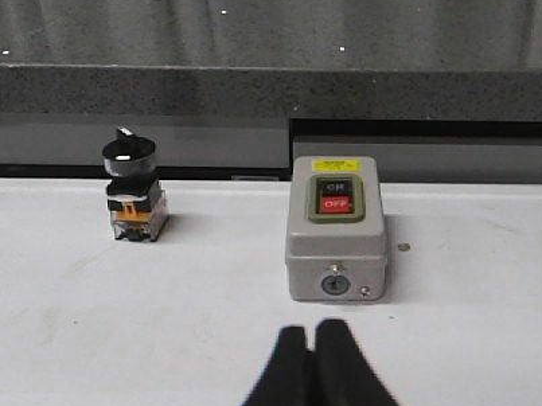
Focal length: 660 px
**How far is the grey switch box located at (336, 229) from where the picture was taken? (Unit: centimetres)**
Its depth is about 37.5 centimetres.

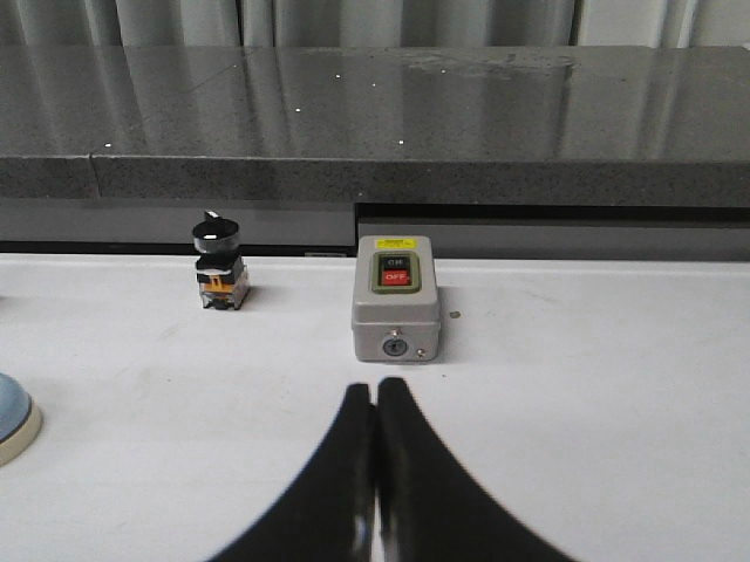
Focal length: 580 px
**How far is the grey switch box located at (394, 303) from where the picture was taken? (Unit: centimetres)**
Its depth is about 37.0 centimetres.

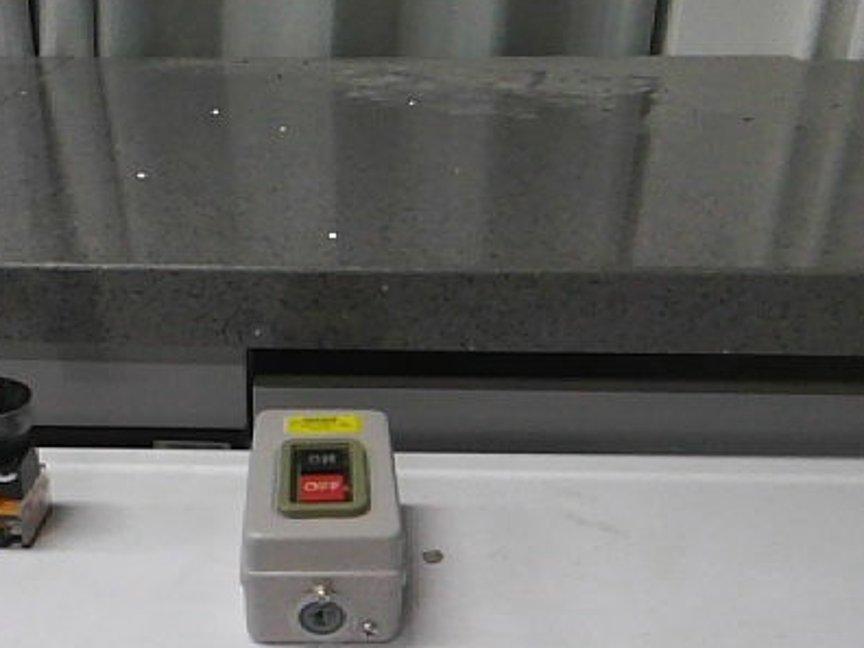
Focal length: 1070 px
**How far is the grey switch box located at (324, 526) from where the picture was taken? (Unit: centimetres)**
Its depth is about 37.5 centimetres.

